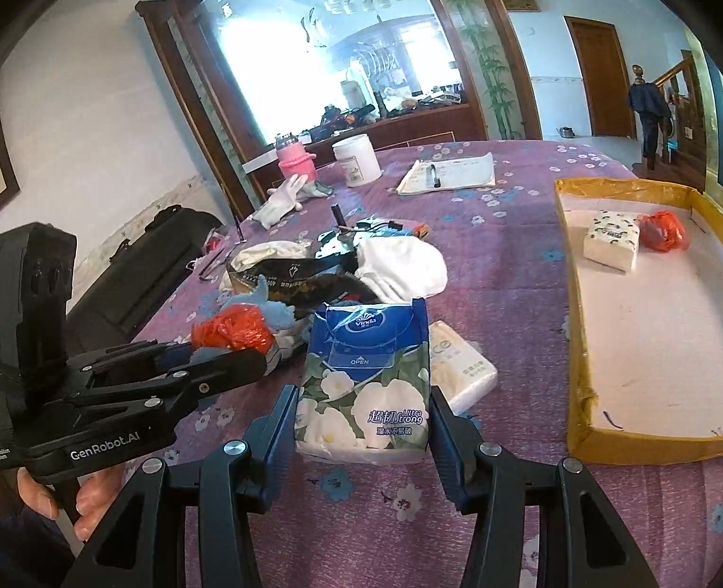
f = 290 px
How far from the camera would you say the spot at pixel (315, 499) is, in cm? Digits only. 13.9
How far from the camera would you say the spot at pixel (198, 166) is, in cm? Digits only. 163.0
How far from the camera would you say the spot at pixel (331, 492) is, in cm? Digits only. 14.0
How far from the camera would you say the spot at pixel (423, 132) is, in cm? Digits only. 111.2
